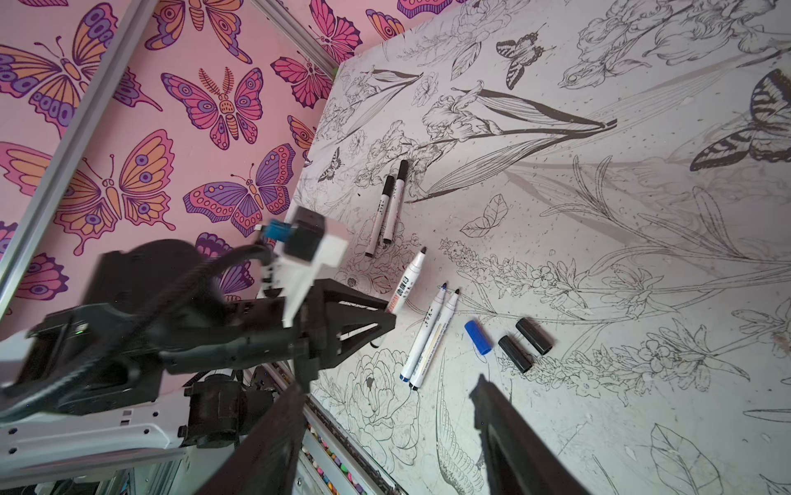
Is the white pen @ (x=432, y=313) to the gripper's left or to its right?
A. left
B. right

B. right

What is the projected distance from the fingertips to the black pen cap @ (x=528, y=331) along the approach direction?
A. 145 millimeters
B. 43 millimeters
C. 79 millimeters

A. 145 millimeters

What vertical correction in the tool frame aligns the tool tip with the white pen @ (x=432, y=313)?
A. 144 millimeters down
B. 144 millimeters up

A. 144 millimeters down

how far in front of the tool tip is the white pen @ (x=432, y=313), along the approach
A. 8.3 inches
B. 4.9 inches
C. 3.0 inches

A. 8.3 inches

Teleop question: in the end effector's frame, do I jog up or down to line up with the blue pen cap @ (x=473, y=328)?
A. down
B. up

A. down

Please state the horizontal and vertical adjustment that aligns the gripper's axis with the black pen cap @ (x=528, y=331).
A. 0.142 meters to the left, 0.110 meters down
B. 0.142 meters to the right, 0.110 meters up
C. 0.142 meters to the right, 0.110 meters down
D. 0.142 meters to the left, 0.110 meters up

C. 0.142 meters to the right, 0.110 meters down

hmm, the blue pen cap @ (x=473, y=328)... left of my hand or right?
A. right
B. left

A. right

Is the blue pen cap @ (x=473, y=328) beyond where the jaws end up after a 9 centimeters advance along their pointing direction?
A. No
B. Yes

B. Yes

